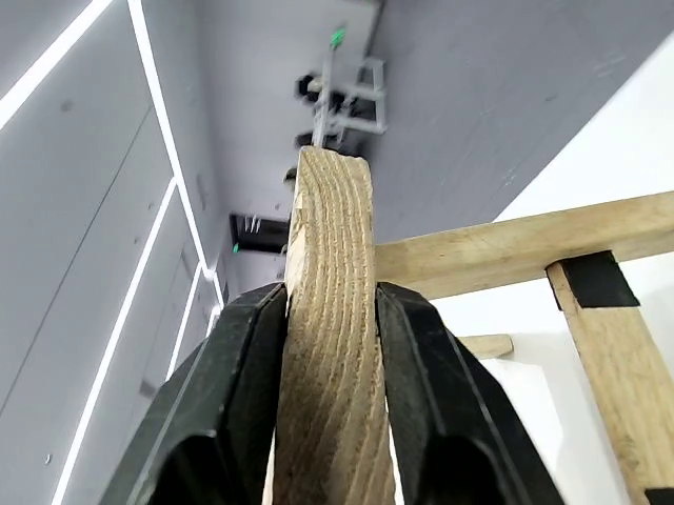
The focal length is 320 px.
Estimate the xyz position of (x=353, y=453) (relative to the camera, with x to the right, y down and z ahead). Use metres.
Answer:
(0.004, 0.042, 0.074)

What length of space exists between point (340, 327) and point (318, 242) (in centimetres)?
3.0

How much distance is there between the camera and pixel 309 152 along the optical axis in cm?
12.3

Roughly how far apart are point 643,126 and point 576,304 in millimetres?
225

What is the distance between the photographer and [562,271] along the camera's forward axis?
0.137 m

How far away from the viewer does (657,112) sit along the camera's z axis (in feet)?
0.788

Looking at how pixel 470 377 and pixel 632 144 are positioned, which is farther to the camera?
pixel 632 144

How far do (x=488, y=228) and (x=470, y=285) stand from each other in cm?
2.7

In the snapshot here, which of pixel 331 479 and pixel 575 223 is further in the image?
pixel 575 223

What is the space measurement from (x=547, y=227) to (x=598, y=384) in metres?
0.065

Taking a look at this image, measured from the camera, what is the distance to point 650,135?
244 millimetres

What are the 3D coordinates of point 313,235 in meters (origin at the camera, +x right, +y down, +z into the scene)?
(-0.007, -0.012, 0.105)

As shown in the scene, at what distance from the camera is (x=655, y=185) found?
235 millimetres

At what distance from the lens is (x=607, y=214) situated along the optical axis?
132mm

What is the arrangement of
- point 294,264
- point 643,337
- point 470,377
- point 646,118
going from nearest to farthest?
1. point 470,377
2. point 294,264
3. point 643,337
4. point 646,118

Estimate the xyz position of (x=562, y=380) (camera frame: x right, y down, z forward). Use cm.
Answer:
(20.7, 9.8, 28.9)

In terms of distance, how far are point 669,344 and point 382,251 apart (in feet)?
0.757

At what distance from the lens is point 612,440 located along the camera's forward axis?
0.115 meters

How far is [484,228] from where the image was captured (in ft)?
0.416

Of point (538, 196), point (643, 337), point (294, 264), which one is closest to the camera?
point (294, 264)

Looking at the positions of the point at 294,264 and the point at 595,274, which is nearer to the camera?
the point at 294,264

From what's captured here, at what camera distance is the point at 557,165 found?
1.096 feet

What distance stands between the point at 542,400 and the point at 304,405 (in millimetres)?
321
